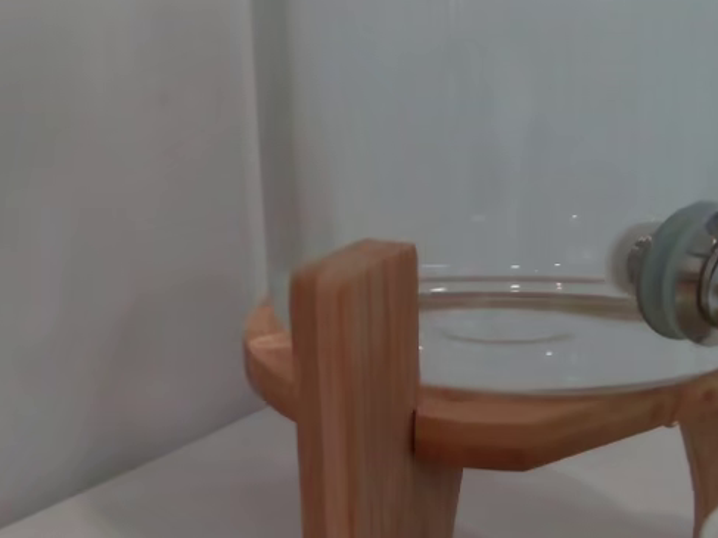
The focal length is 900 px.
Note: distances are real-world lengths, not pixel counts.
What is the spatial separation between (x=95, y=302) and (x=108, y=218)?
0.038m

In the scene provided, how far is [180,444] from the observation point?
0.451m

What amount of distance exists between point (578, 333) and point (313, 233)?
7.6 cm

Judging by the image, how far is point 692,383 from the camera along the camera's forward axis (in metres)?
0.239

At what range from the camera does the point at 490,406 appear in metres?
0.220

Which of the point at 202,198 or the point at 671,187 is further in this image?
the point at 202,198

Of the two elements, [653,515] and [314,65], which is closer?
[314,65]

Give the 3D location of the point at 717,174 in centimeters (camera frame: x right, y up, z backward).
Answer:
(8.8, 2.3, -22.8)

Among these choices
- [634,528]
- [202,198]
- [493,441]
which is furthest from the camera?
[202,198]

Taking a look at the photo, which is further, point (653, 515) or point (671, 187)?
point (653, 515)

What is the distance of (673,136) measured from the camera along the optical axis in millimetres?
222

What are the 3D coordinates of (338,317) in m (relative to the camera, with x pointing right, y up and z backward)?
(-0.004, -0.010, -0.188)

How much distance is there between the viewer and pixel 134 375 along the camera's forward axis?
422mm

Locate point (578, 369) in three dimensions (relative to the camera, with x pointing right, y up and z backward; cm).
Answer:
(5.5, -2.5, -22.9)

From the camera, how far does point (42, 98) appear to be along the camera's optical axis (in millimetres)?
358

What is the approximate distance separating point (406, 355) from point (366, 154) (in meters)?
0.056

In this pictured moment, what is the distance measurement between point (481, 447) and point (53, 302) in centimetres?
23.4

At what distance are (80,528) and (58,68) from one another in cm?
18.7

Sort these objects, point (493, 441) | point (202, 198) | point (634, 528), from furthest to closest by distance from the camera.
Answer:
point (202, 198), point (634, 528), point (493, 441)

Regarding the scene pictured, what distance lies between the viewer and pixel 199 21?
40.8 cm

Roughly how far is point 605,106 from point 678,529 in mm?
209

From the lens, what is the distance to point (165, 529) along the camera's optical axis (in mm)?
359

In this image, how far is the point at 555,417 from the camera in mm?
215
